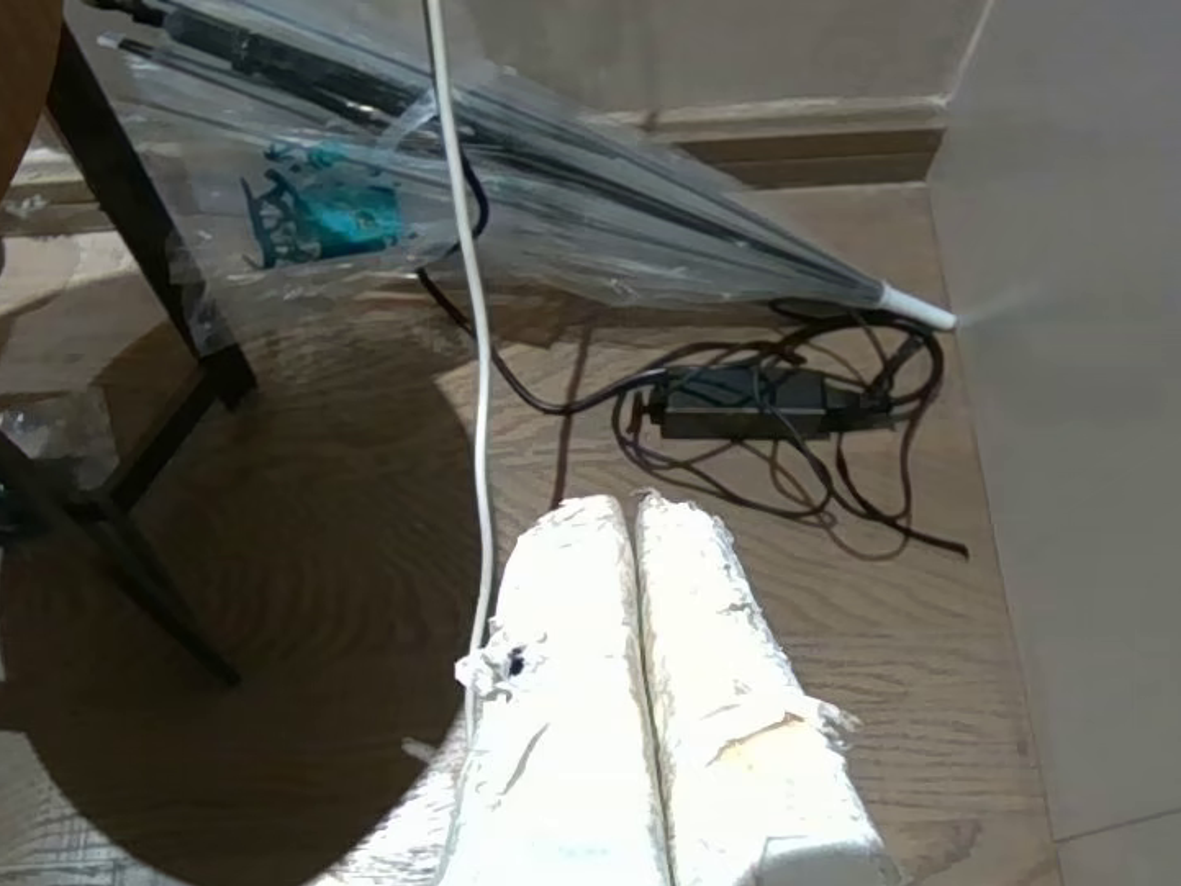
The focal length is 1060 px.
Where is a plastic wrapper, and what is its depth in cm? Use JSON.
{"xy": [280, 112], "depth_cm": 65.1}
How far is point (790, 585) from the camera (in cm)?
72.2
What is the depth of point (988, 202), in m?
0.69
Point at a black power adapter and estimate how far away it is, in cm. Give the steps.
Pixel: (724, 403)
Edges: (647, 402), (868, 402)
Apparent span = 868 − 647 = 221 px
True span ≈ 15.9 cm
Distance = focal length × true span ÷ apparent span = 1060 × 15.9 ÷ 221 = 76.3 cm
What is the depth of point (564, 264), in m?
0.74
